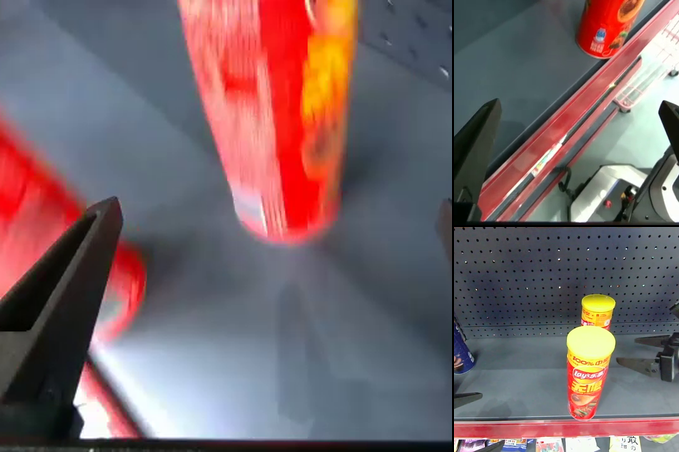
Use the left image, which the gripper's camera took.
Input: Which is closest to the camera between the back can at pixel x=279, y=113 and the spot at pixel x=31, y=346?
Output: Going with the spot at pixel x=31, y=346.
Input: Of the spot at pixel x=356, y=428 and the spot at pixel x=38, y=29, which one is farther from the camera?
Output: I'd go with the spot at pixel x=38, y=29.
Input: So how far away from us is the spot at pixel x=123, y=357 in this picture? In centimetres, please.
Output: About 22.6 cm.
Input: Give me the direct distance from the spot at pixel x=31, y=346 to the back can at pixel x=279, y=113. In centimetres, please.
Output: approx 10.2 cm
